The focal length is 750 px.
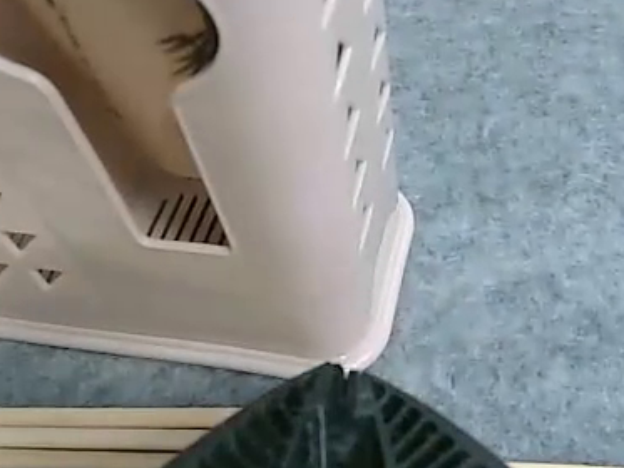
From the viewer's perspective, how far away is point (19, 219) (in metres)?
0.180

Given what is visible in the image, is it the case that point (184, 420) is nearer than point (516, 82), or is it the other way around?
point (184, 420)

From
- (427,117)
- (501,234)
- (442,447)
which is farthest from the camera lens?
(427,117)

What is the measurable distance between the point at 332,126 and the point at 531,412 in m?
0.097

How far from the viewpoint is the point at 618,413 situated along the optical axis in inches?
7.34

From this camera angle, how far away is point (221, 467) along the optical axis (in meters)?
0.101

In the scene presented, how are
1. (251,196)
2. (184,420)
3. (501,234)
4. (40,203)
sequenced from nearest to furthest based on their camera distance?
1. (251,196)
2. (40,203)
3. (184,420)
4. (501,234)

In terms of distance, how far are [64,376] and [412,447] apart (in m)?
0.144

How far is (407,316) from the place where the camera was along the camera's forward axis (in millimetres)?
215

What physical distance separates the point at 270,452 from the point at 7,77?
0.266 feet

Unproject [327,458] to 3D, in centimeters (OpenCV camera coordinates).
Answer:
(0.2, 3.4, 11.4)

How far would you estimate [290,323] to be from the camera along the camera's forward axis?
190mm

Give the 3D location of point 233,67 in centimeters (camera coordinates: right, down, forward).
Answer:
(-1.2, -2.7, 12.3)

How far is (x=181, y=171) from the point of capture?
0.544ft

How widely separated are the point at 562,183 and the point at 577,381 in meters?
0.071

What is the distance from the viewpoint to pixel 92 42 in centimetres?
13.6

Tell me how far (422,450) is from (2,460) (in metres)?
0.141

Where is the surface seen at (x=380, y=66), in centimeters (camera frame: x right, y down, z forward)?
(1.6, -3.9, 17.5)

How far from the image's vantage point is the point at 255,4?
115 millimetres

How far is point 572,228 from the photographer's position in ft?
0.738

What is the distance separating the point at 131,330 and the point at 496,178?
12.2cm

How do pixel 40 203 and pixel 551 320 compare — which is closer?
pixel 40 203

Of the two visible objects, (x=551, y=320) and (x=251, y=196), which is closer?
(x=251, y=196)
